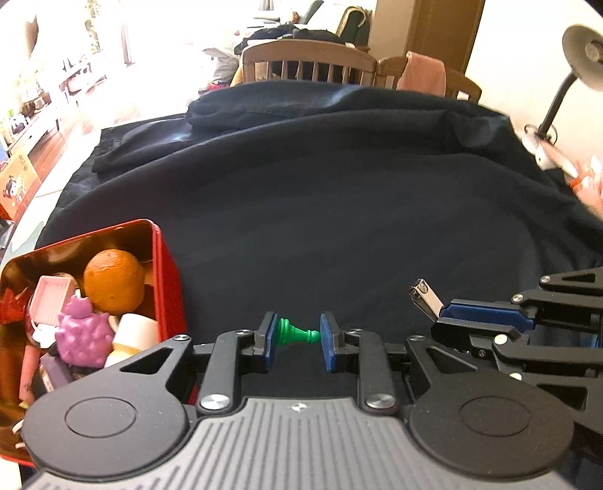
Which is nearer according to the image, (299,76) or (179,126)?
(179,126)

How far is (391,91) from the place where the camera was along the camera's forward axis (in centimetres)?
37.8

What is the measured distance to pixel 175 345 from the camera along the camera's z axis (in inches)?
3.52

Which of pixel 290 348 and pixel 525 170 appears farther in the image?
pixel 525 170

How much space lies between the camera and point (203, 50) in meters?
1.743

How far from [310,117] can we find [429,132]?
0.187 m

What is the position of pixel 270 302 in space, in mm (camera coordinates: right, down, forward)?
(-23, 43, 231)

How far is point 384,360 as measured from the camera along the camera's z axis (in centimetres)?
8.0

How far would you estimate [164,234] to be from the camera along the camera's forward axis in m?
0.266

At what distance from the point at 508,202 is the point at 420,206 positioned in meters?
0.170

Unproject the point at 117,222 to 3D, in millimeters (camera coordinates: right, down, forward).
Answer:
(-200, -31, 264)

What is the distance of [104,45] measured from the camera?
2.478 m

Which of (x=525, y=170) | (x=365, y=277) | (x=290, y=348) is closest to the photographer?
(x=290, y=348)

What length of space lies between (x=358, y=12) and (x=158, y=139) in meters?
1.885

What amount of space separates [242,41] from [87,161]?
2039 millimetres

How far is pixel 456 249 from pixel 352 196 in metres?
0.133

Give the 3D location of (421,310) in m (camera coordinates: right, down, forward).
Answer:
(0.110, 0.054, 0.233)

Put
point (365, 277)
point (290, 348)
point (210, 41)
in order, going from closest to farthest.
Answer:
1. point (290, 348)
2. point (365, 277)
3. point (210, 41)

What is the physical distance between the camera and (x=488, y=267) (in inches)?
10.43

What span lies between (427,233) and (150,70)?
159.49 inches

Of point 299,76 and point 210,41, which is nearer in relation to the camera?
point 299,76

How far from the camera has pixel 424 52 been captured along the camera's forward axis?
1.641 metres

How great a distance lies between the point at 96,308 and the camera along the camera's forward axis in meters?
0.169
